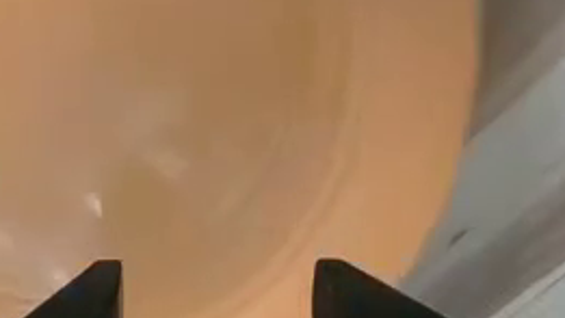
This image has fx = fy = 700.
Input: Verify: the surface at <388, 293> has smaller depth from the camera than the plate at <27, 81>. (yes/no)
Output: yes
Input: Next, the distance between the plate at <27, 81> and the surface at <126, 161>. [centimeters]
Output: 3.9cm
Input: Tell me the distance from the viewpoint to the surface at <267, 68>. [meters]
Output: 0.198m
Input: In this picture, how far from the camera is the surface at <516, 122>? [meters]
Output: 0.203m
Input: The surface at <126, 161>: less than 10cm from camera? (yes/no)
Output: no
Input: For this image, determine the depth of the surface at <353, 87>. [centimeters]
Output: 19.0cm
